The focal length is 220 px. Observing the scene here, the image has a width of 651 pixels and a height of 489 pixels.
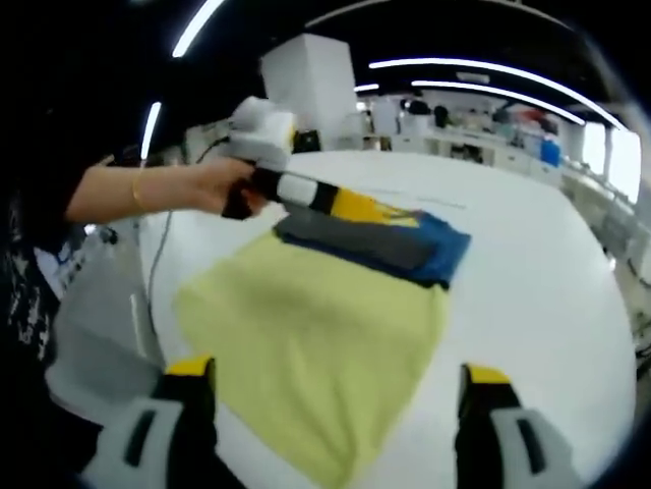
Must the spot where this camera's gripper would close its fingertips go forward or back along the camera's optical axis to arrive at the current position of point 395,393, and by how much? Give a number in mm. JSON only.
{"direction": "forward", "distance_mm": 27}

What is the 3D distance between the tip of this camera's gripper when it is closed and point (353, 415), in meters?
0.071

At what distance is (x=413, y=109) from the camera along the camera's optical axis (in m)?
3.087

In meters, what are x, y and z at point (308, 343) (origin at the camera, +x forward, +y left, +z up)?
(0.211, 0.025, -0.082)

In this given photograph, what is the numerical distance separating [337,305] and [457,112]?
645.6 cm

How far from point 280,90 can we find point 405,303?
344.7cm

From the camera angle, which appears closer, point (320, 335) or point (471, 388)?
point (471, 388)

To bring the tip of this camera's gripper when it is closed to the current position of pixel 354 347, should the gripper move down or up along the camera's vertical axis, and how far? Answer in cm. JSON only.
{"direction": "down", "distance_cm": 2.6}

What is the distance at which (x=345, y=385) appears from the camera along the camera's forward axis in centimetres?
16.9

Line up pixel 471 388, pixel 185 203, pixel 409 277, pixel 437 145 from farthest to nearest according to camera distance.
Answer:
1. pixel 437 145
2. pixel 409 277
3. pixel 185 203
4. pixel 471 388

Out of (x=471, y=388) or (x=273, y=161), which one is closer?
(x=471, y=388)

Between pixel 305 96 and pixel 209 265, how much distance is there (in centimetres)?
294.4

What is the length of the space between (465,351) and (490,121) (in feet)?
20.560

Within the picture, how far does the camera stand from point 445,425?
12.1 cm

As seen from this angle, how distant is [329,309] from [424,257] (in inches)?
6.02

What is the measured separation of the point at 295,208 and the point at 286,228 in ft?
0.646

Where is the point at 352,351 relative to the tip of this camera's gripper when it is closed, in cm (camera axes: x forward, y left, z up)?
(6.8, -0.8, -2.9)

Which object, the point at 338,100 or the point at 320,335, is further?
the point at 338,100

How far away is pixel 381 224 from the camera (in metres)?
0.374

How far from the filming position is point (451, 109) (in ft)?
13.101

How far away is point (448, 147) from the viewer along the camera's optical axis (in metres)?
3.613

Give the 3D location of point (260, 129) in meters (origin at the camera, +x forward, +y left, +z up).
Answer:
(0.178, 0.073, 0.138)

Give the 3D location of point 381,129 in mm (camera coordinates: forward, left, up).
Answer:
(2118, -577, 1592)

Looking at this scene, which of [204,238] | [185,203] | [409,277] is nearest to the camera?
[185,203]

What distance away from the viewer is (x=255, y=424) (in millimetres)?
144

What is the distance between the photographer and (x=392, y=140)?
6.840ft

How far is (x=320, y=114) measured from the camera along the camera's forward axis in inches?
92.35
